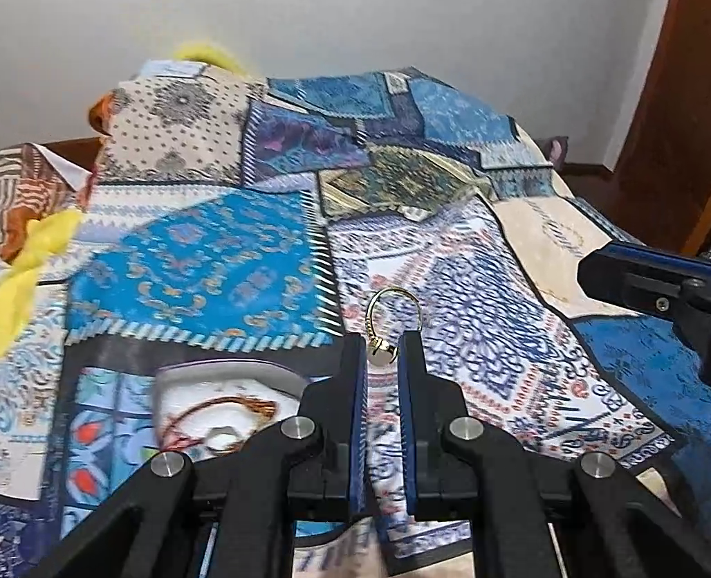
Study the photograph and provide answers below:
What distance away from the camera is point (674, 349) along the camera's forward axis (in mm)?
273

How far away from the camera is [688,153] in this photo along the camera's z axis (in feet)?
4.767

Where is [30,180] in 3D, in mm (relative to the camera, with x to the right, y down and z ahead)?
(-746, -216, 736)

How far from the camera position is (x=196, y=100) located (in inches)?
22.99

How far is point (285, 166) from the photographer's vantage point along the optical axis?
25.25 inches

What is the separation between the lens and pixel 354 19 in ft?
4.240

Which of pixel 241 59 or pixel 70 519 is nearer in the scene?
pixel 70 519

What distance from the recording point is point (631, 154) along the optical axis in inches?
72.93

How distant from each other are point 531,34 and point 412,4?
1.874 ft

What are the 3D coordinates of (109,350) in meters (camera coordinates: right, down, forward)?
(-0.173, 0.048, 0.262)

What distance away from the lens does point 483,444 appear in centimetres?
7.7

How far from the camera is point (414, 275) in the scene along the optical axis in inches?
13.67

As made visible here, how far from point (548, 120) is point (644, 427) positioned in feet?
6.502

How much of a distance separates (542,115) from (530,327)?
1869 millimetres

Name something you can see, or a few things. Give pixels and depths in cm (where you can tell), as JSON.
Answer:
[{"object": "gold hoop earring", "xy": [392, 309]}, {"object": "bedspread", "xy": [218, 271], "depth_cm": 34.7}]

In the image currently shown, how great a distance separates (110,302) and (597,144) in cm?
240.8

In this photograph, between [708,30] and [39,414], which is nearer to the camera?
[39,414]

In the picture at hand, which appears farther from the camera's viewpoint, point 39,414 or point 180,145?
point 180,145
